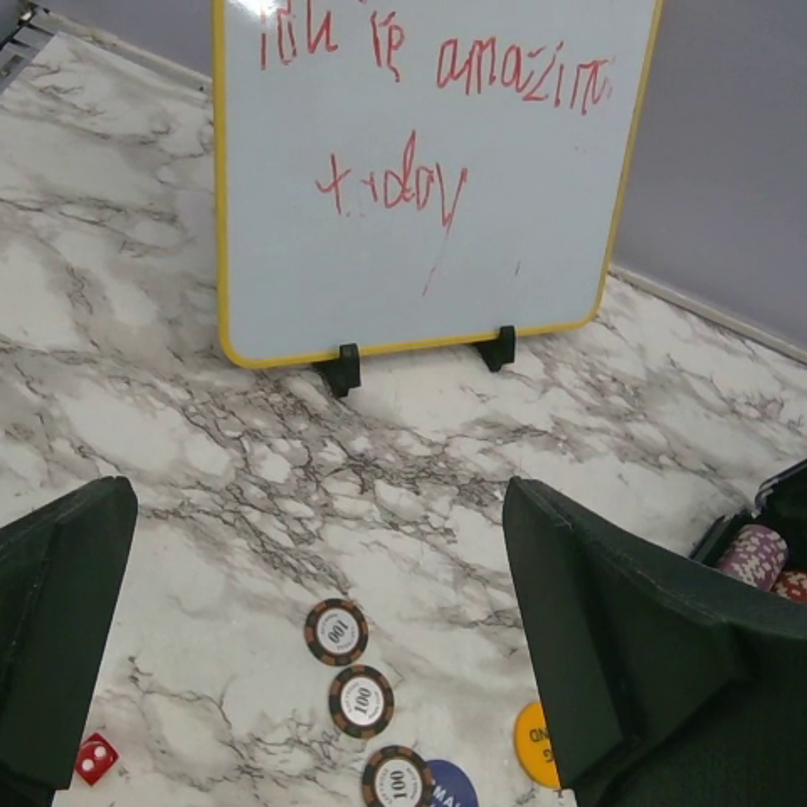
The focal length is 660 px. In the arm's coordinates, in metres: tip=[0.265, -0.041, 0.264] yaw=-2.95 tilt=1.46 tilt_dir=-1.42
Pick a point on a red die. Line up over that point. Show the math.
Red die: at (96, 757)
Where the gripper would land: (169, 691)
Offset right in the image ~ -0.031 m
Offset up in the image ~ -0.033 m
Image right, in the arm's axes = (cos(yaw), sin(yaw)) = (cos(-2.95), sin(-2.95)) = (-0.982, -0.190)
Image up, in the arm's axes = (-sin(yaw), cos(yaw)) = (0.190, -0.982)
Move = offset right * image right + offset up * image up = -0.031 * (-0.982, -0.190) + (-0.033) * (0.190, -0.982) = (0.024, 0.038) m
New position = tip + move = (0.265, -0.041) + (0.024, 0.038) = (0.289, -0.003) m
Distance to move = sqrt(0.024**2 + 0.038**2) = 0.045 m
Lined up before the move (within 0.02 m)? 0.045 >= 0.02, so no
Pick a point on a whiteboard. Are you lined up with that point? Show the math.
Whiteboard: at (421, 155)
Where the gripper would land: (169, 691)
Offset right in the image ~ 0.103 m
Offset up in the image ~ 0.324 m
Image right, in the arm's axes = (cos(yaw), sin(yaw)) = (cos(-2.95), sin(-2.95)) = (-0.982, -0.190)
Image up, in the arm's axes = (-sin(yaw), cos(yaw)) = (0.190, -0.982)
Move = offset right * image right + offset up * image up = 0.103 * (-0.982, -0.190) + 0.324 * (0.190, -0.982) = (-0.040, -0.338) m
New position = tip + move = (0.265, -0.041) + (-0.040, -0.338) = (0.225, -0.379) m
Distance to move = sqrt((-0.040)**2 + (-0.338)**2) = 0.340 m
Lined up (within 0.02 m)? 0.340 >= 0.02, so no
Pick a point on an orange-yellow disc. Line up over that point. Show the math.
Orange-yellow disc: at (530, 735)
Where the gripper would land: (169, 691)
Offset right in the image ~ 0.222 m
Offset up in the image ~ -0.012 m
Image right, in the arm's axes = (cos(yaw), sin(yaw)) = (cos(-2.95), sin(-2.95)) = (-0.982, -0.190)
Image up, in the arm's axes = (-sin(yaw), cos(yaw)) = (0.190, -0.982)
Move = offset right * image right + offset up * image up = 0.222 * (-0.982, -0.190) + (-0.012) * (0.190, -0.982) = (-0.220, -0.030) m
New position = tip + move = (0.265, -0.041) + (-0.220, -0.030) = (0.045, -0.071) m
Distance to move = sqrt((-0.220)**2 + (-0.030)**2) = 0.222 m
Lined up before the move (within 0.02 m)? 0.222 >= 0.02, so no
